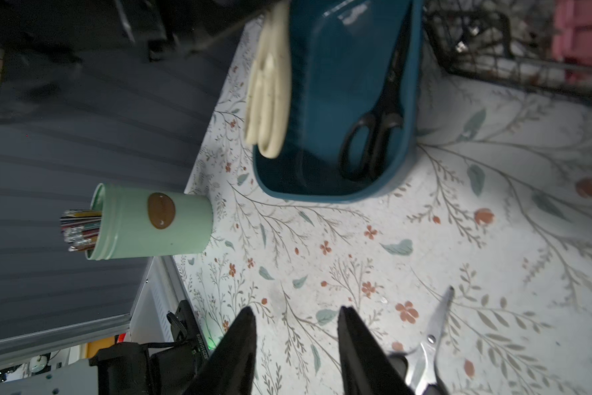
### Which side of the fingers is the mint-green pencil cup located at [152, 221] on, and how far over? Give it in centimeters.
22.0 cm to the left

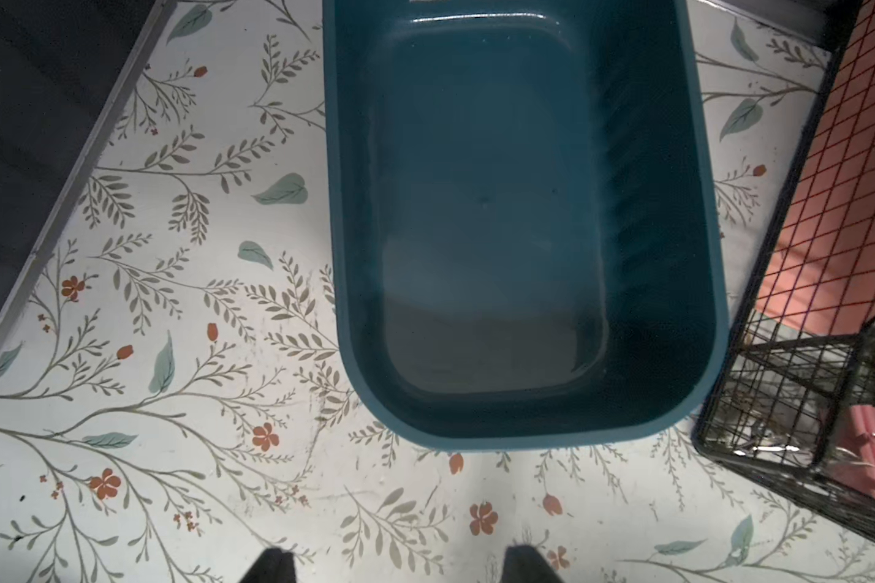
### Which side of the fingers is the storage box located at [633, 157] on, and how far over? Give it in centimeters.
12.8 cm to the right

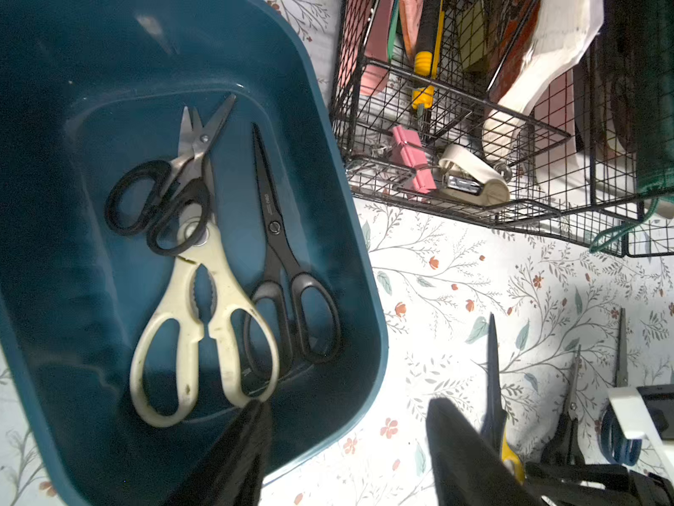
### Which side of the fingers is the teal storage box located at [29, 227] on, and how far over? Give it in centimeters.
15.4 cm to the left

